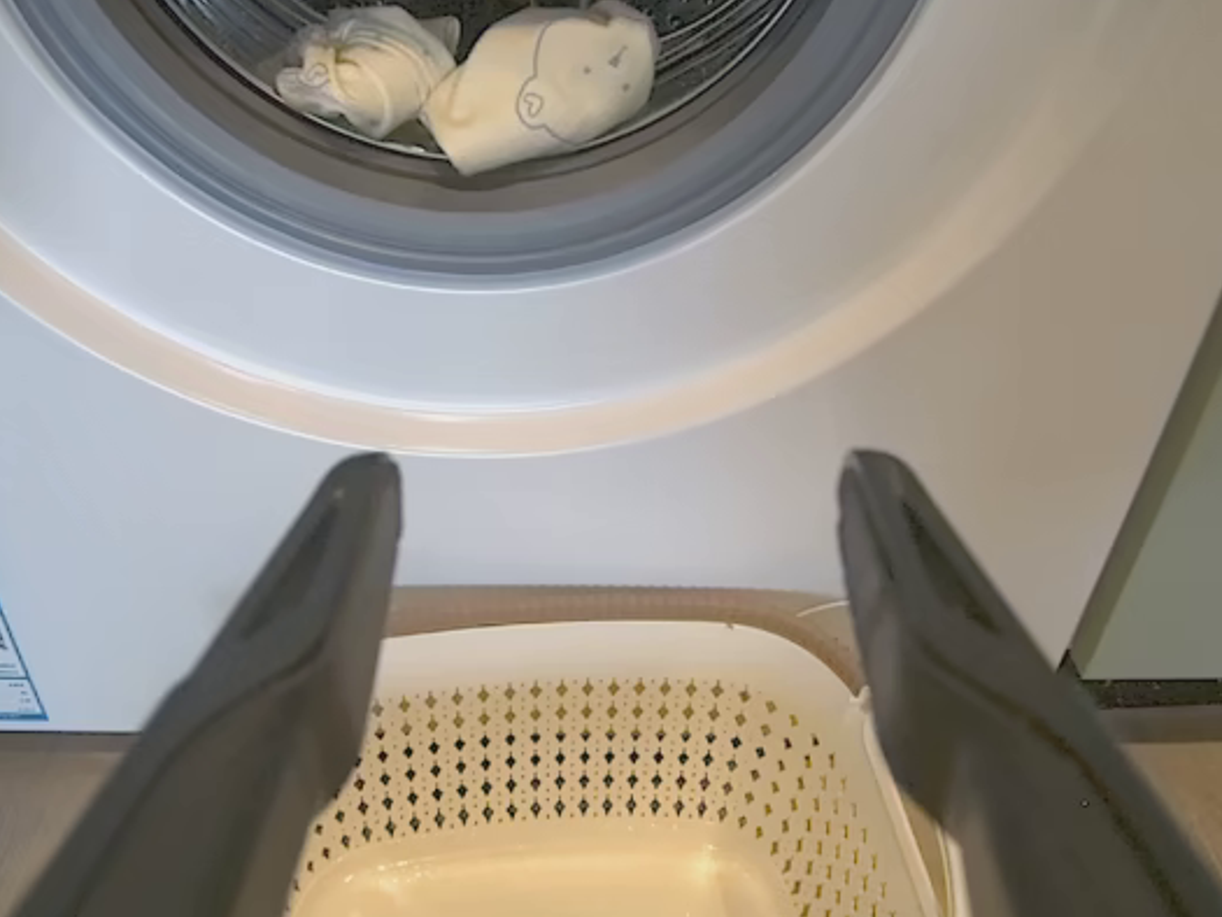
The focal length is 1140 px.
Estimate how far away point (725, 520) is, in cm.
51.4
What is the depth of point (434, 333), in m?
0.474
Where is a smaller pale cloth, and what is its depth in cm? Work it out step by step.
Pixel: (548, 82)
Opposite edges: (425, 111), (655, 52)
Size in the image = sqrt((655 - 425)**2 + (111 - 52)**2) = 237 px
True size ~ 10.1 cm
Depth = focal length * true size / size in the image = 1140 * 10.1 / 237 = 48.6 cm
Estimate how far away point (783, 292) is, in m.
0.460
